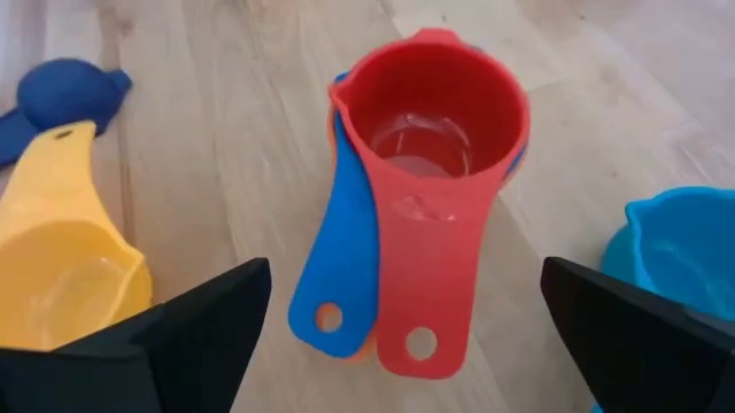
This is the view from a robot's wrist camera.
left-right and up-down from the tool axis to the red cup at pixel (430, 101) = 1.8 cm right and 4.2 cm up
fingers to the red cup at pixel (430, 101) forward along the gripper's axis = 8.6 cm
